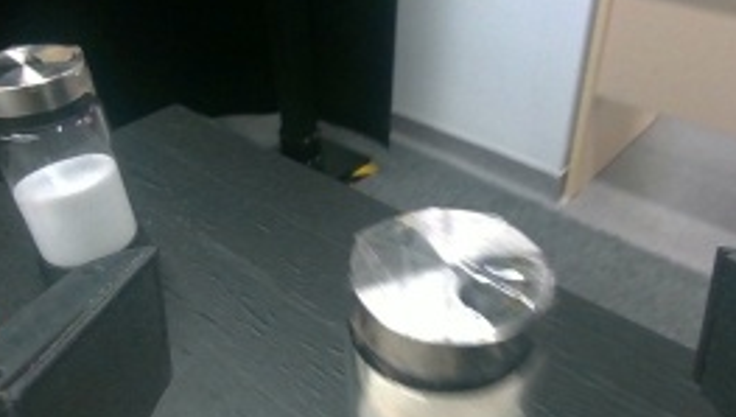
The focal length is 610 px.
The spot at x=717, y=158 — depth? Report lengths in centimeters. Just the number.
203
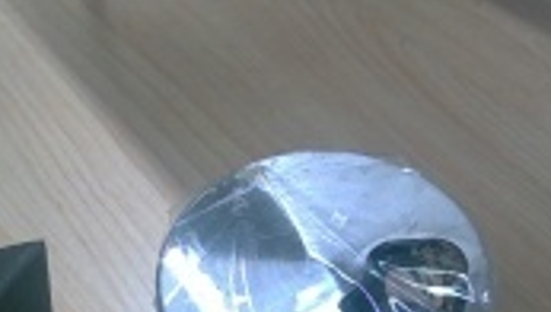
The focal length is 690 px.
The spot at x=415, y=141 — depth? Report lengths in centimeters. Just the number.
42
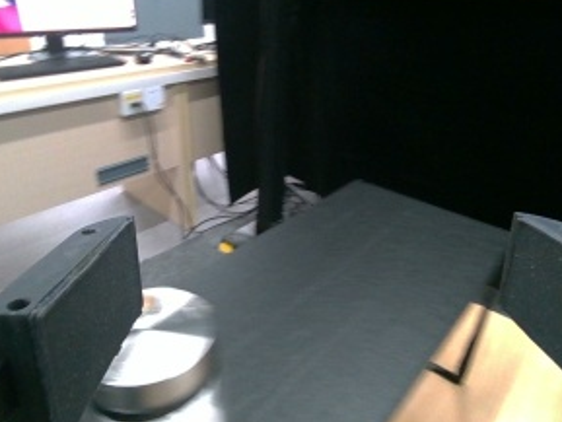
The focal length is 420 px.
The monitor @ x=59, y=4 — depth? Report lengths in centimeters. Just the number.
165
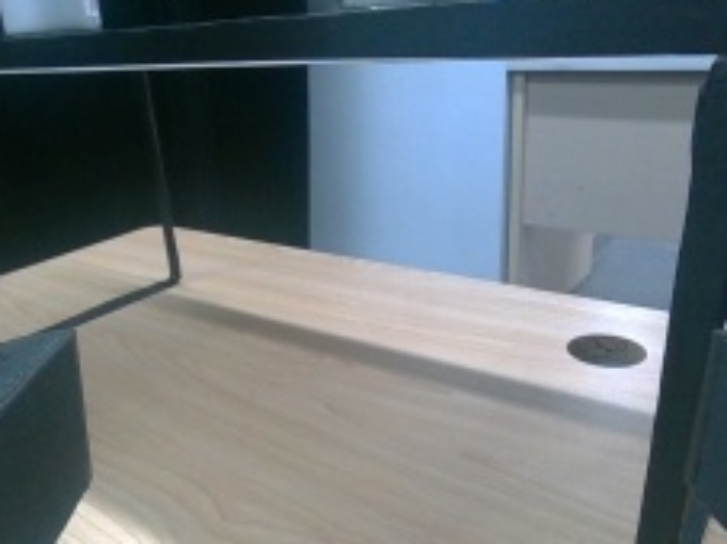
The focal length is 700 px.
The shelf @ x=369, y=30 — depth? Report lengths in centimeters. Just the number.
28
